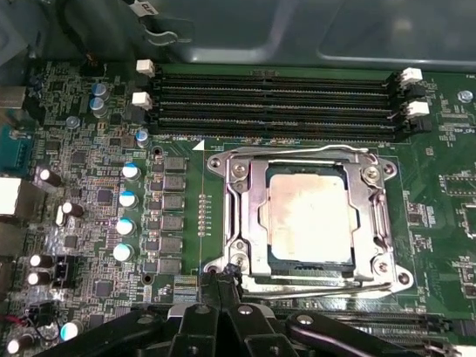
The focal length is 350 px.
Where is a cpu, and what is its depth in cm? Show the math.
Position in the image: (309, 216)
Opposite edges: (306, 262), (308, 174)
Size in pixels = √((308 − 306)² + (262 − 174)²) = 88 px
Actual size ≈ 4.4 cm
Depth = focal length × actual size / size in pixels = 350 × 4.4 / 88 = 17.5 cm
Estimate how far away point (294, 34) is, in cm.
18.7
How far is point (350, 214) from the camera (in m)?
0.176
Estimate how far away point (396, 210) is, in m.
0.183
